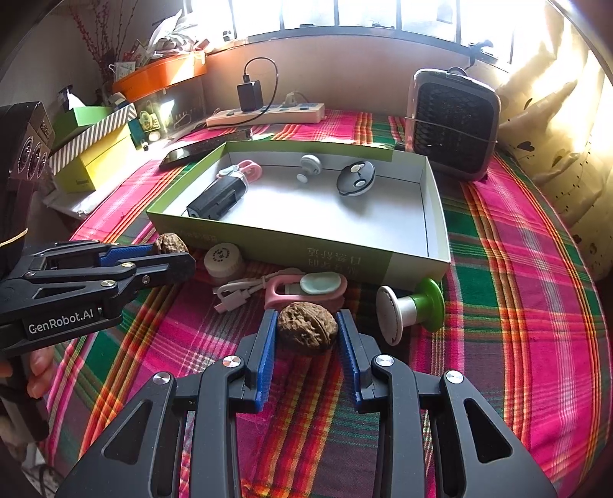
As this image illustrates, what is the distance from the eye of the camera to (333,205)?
21.2 cm

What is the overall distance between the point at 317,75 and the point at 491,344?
595 millimetres

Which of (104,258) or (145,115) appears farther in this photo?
(145,115)

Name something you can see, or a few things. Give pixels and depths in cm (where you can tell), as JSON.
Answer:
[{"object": "yellow box", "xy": [96, 161]}, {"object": "orange tray", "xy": [161, 74]}, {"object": "small heater", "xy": [454, 122], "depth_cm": 19.5}]

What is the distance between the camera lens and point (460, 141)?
20.5 cm

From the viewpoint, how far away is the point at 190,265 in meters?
0.137

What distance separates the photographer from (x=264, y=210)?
21.5 cm

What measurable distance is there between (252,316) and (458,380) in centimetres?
12.2

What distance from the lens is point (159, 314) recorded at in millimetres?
149

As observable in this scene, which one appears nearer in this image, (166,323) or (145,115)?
(166,323)

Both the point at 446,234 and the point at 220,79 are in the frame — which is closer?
the point at 446,234

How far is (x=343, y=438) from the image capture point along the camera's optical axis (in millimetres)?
94

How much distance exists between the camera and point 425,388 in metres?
0.065

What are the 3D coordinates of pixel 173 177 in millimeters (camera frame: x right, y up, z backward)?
(-191, 115, -292)

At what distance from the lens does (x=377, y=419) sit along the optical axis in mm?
99

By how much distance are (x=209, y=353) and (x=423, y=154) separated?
0.979 ft

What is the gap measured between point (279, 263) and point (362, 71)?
50.5cm

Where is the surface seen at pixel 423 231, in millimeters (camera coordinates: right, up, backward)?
(101, 21, -182)
